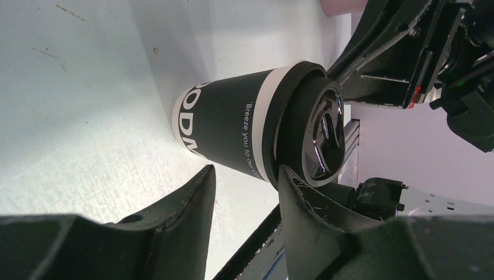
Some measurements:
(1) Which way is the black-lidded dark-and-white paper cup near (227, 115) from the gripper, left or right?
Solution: left
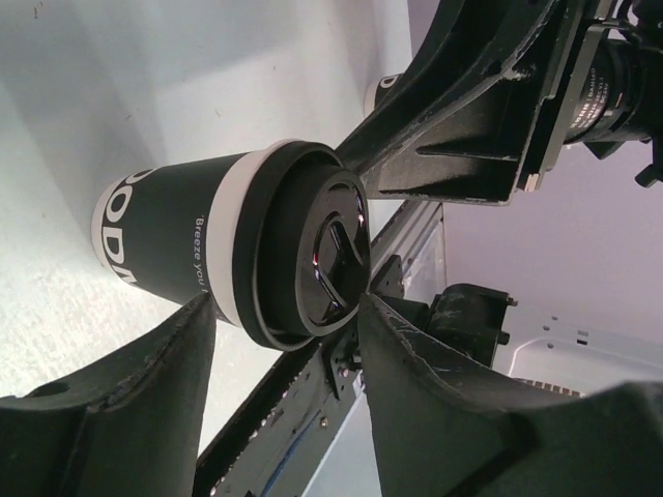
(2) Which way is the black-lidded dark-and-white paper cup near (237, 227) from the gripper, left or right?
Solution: left
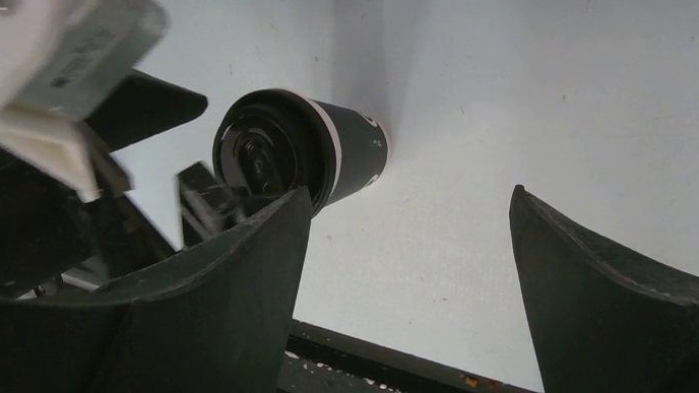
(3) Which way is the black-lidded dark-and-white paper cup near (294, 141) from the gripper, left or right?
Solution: left
